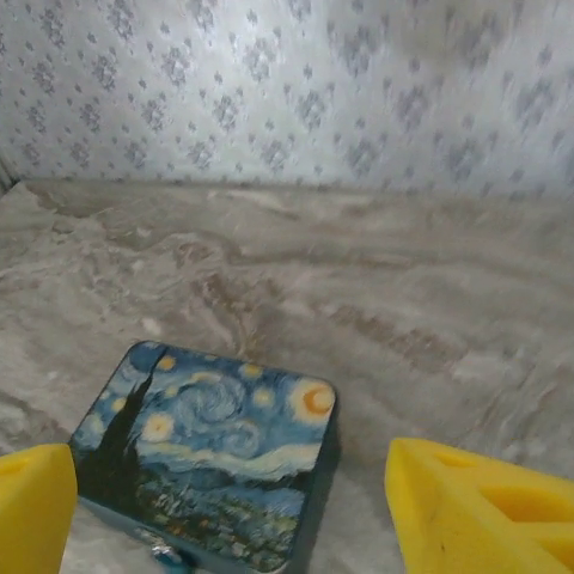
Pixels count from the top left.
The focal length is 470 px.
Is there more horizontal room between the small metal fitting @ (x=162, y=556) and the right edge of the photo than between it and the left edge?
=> yes
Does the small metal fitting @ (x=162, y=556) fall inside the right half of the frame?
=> no
